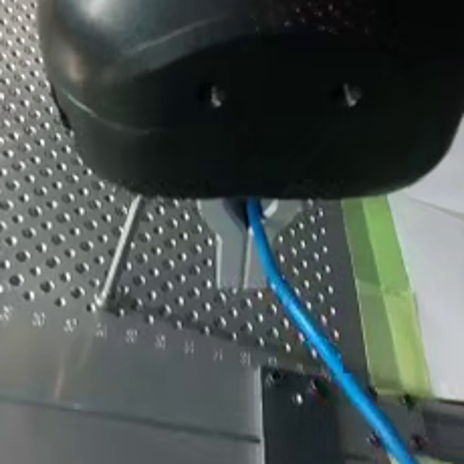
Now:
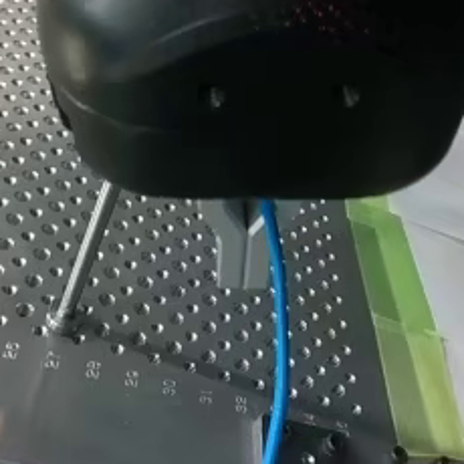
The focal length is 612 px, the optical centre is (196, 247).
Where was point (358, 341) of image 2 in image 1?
[342, 304]
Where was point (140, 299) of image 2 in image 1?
[164, 279]
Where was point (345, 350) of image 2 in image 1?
[331, 311]
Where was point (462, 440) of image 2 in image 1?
[425, 379]
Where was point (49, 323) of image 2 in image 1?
[96, 302]
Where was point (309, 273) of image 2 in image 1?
[303, 247]
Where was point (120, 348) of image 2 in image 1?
[151, 318]
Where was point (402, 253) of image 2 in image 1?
[386, 223]
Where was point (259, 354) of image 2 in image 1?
[260, 318]
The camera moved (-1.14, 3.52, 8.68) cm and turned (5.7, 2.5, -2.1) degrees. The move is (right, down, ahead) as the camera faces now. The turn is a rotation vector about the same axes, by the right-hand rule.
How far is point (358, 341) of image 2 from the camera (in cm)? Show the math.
Match in image 1: (342, 304)
Lens distortion: small
Corrected for the turn = (342, 304) rotated by (-5.7, -2.5, 2.1) degrees = (313, 370)
Shift in x = 313 - 358 = -45 px
Pixels from centre = 313 - 196 = 117 px
Depth = (focal length * move right - pixels from centre * move ahead) / shift = (612 * (-1.14) - 117 * 8.68) / (-45) = (-697.68 - 1015.56) / (-45) = -1713.24 / (-45) = 38.1 cm
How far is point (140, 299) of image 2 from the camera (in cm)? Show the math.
Match in image 1: (164, 279)
Lens distortion: small
Corrected for the turn = (164, 279) rotated by (-5.7, -2.5, 2.1) degrees = (134, 339)
Shift in y = 339 - 299 = 40 px
Pixels from centre = 339 - 247 = 92 px
Depth = (focal length * move down - pixels from centre * move ahead) / shift = (612 * 3.52 - 92 * 8.68) / 40 = (2154.24 - 798.56) / 40 = 1355.68 / 40 = 33.9 cm
